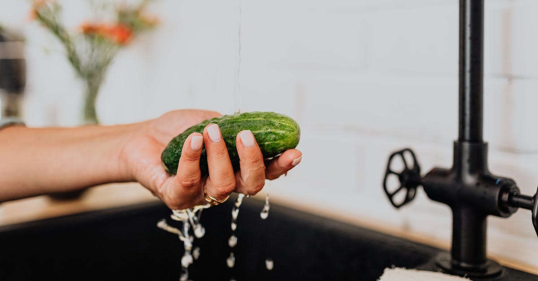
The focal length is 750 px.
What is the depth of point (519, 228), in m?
0.803
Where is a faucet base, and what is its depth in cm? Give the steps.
Location: (467, 268)
Edge pixels: (435, 263), (502, 272)
Size in the image = √((502 - 435)² + (272 - 263)²) = 68 px
True size ≈ 6.7 cm
Depth = focal length × true size / size in the image = 750 × 6.7 / 68 = 73.9 cm
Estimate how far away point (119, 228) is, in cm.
96.5
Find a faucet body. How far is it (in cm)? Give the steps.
Location: (469, 206)
Edge pixels: (467, 141), (472, 275)
Size in the image = √((472 - 467)² + (275 - 141)²) = 134 px
True size ≈ 13.0 cm
Depth = focal length × true size / size in the image = 750 × 13.0 / 134 = 72.8 cm
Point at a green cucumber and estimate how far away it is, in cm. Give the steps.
Location: (231, 126)
Edge pixels: (163, 152), (298, 126)
Size in the image = √((298 - 163)² + (152 - 126)²) = 137 px
True size ≈ 12.4 cm
Depth = focal length × true size / size in the image = 750 × 12.4 / 137 = 67.9 cm
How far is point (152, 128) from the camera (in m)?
0.866
